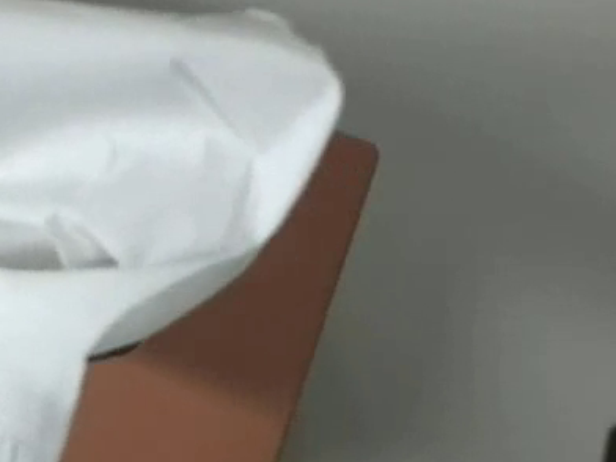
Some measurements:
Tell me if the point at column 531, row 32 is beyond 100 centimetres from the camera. No
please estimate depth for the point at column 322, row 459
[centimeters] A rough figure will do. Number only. 40
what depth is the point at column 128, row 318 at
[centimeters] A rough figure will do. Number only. 16
